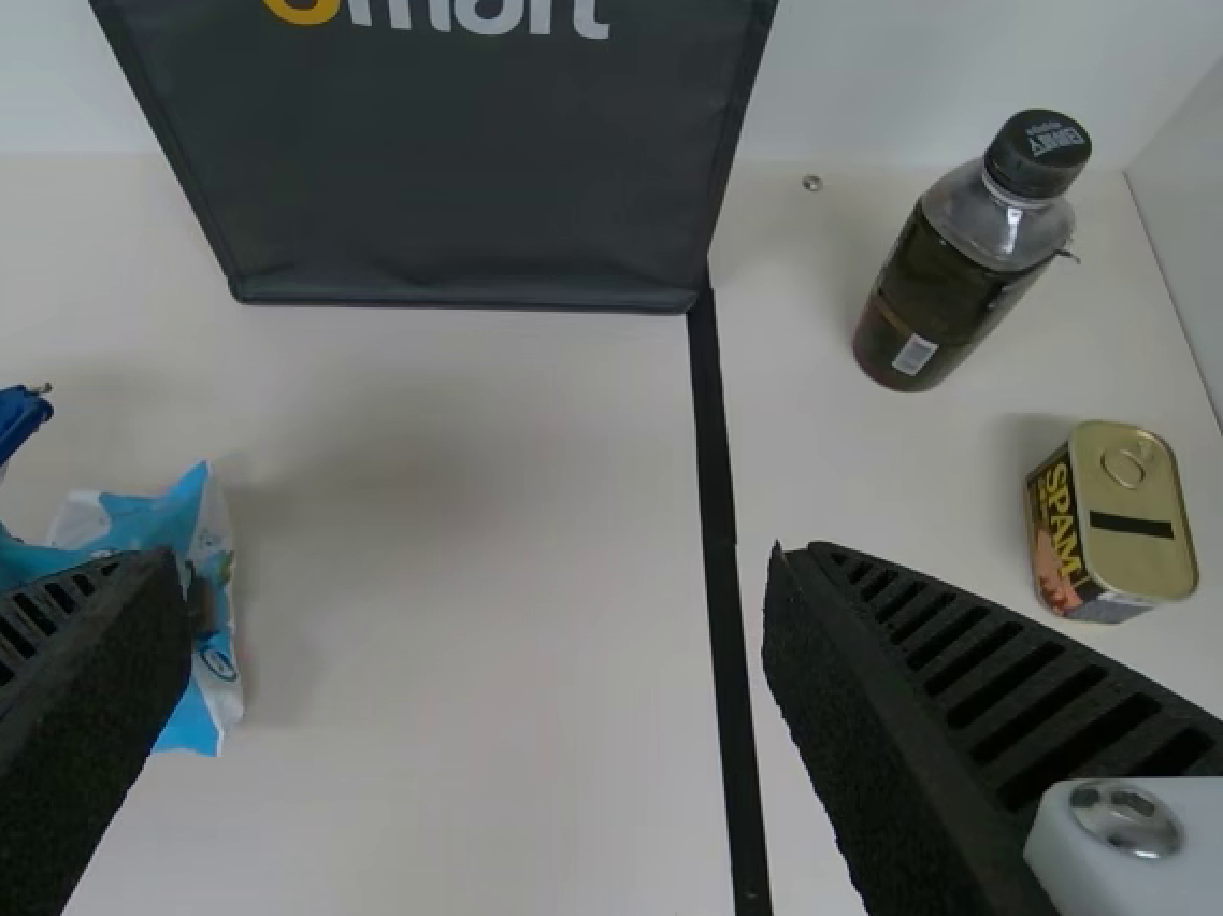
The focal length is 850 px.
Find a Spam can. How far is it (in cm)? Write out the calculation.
Location: (1105, 499)
Opposite edges: (1085, 424), (1126, 620)
Size in the image = √((1126 − 1085)² + (620 − 424)²) = 200 px
Physical size ≈ 10.6 cm
Distance = focal length × physical size / size in the image = 850 × 10.6 / 200 = 45.0 cm
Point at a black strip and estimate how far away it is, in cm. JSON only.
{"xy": [703, 353], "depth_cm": 52.7}
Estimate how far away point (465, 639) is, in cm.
44.8
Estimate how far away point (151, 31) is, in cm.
37.7
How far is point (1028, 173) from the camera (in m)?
0.387
